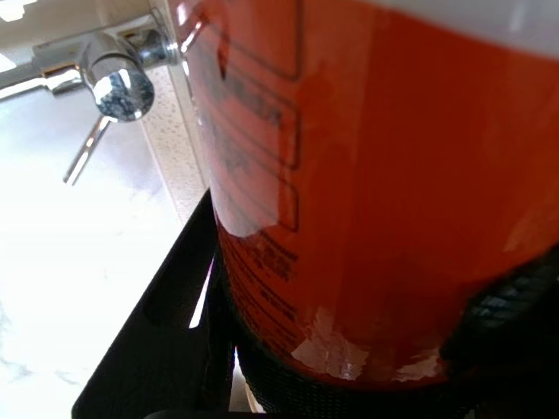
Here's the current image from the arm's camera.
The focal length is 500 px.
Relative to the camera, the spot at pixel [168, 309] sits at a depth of 8 cm.
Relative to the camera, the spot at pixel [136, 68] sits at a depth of 40 cm.
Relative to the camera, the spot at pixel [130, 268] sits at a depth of 64 cm.
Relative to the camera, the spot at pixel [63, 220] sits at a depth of 56 cm.
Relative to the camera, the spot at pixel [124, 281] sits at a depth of 65 cm.
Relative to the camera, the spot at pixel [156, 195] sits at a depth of 59 cm.
